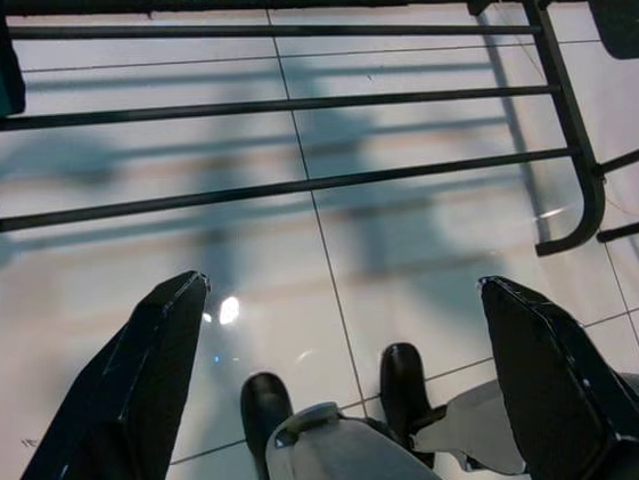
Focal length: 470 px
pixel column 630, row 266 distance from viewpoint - 86.6 cm
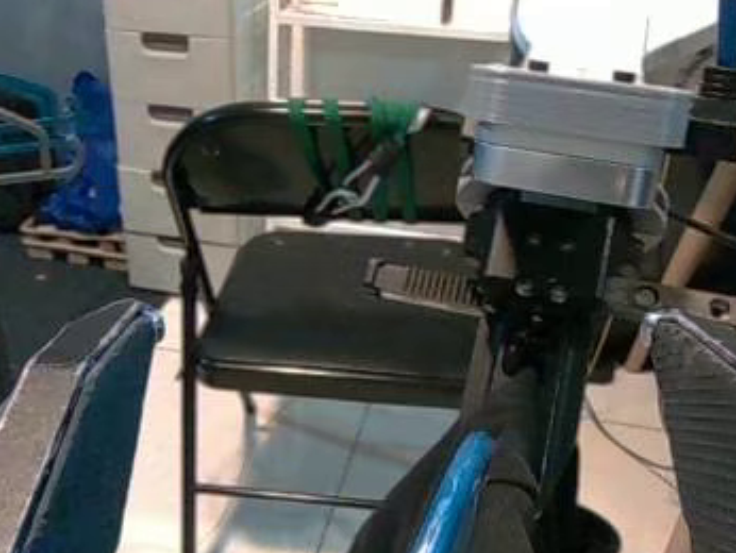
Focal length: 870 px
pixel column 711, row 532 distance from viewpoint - 9.5 cm
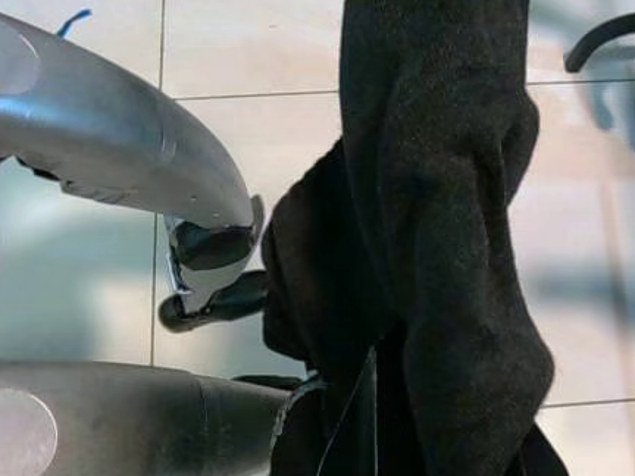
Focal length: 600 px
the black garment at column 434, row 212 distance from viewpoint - 7.0 cm
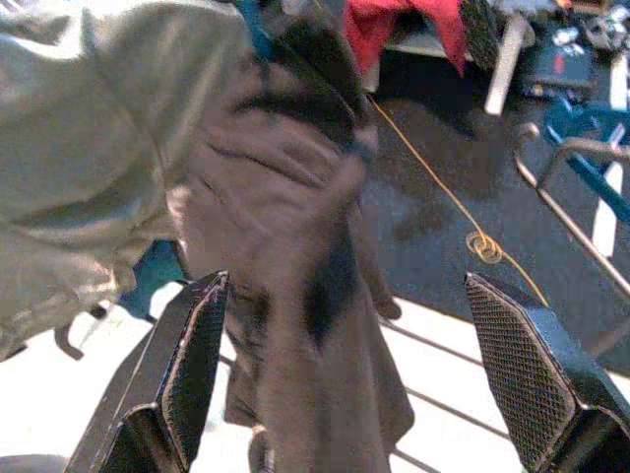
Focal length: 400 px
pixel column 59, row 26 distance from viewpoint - 24.8 cm
